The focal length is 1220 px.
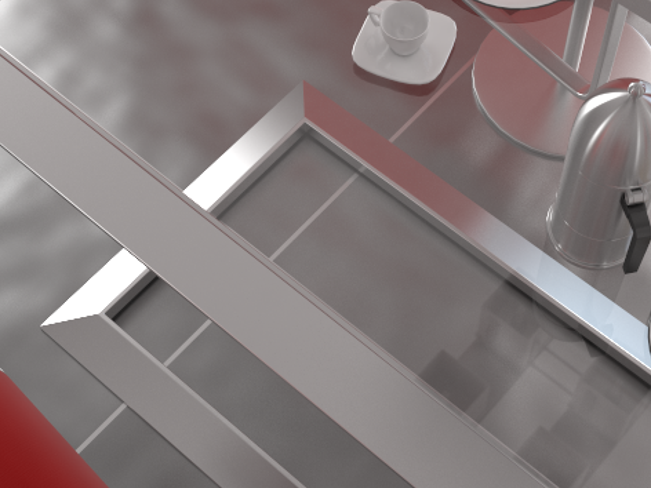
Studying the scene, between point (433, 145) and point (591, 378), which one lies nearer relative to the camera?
point (591, 378)

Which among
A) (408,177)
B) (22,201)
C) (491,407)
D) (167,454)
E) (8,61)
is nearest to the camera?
(491,407)

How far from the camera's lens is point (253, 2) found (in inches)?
63.4

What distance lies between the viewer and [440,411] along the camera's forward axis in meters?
1.33

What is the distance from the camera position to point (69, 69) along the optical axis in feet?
5.16

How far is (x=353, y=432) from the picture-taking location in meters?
1.32

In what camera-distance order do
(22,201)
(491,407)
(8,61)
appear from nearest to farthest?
(491,407), (8,61), (22,201)

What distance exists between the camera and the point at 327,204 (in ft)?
4.79

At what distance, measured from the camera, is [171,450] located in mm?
2374

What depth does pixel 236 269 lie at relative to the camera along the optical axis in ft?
4.68

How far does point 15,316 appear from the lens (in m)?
2.53

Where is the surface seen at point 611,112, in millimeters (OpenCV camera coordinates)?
(281, -129, 1197)

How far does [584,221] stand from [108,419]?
135cm

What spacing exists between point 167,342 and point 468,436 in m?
1.26

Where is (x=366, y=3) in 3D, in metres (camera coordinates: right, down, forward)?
(0.05, -0.31, 1.60)

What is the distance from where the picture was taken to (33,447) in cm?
162

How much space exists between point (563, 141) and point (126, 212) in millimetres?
535

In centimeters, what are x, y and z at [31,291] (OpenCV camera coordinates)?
(-61, 10, 255)

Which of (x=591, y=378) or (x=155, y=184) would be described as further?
(x=155, y=184)

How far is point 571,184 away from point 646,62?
323mm

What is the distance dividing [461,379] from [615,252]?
0.75 ft

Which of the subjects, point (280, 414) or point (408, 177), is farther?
point (280, 414)

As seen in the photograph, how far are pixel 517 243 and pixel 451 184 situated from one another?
0.11 m
